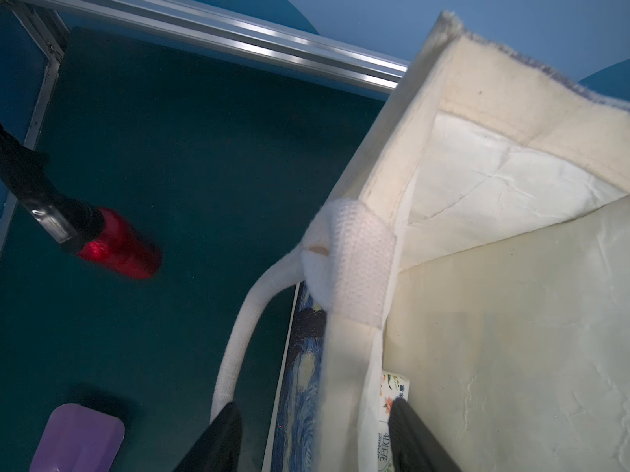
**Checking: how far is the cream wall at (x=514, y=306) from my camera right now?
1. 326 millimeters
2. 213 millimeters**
2

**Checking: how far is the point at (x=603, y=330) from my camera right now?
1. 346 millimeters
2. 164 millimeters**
2

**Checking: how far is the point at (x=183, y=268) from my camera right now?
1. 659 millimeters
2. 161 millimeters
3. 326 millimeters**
3

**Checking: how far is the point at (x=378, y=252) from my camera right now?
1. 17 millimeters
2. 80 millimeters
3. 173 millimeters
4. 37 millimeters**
2

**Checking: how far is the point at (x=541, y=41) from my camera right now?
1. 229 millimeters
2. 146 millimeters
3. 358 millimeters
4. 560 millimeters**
3

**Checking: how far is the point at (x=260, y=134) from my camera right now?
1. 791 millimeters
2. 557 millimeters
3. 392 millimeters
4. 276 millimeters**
3

